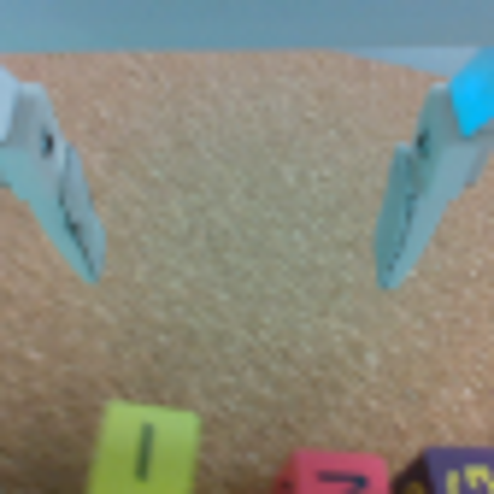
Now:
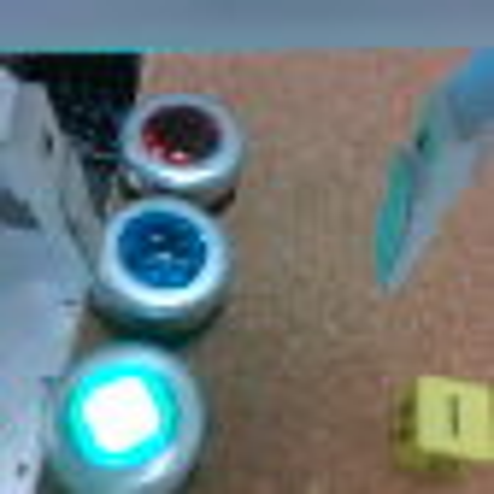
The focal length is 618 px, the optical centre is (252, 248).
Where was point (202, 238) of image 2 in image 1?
out of view
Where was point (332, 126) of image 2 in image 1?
[88, 131]
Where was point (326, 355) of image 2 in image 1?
[20, 385]
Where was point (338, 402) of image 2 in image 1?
[22, 444]
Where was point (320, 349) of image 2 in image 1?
[14, 378]
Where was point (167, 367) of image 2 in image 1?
out of view
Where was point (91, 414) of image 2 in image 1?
out of view
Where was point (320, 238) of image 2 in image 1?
[46, 248]
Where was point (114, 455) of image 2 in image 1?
out of view
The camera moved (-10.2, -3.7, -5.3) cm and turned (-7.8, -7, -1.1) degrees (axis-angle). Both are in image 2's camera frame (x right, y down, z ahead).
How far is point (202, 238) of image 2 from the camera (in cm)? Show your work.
In image 1: out of view, so can't triangulate
Estimated depth ≈ 30.0 cm
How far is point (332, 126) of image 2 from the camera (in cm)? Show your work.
In image 1: (88, 131)
Lens distortion: small
With the camera's turn undone = (88, 131) rotated by (7.8, 7, 1.1) degrees = (165, 42)
Shift in x = 165 − 332 = -167 px
Pixels from centre = 165 − 252 = -87 px
Depth = (focal length × move right − pixels from centre × move ahead) / shift = (618 × (-10.2) − (-87) × (-5.3)) / (-167) = (-6303.6 − 461.1) / (-167) = -6764.7 / (-167) = 40.5 cm
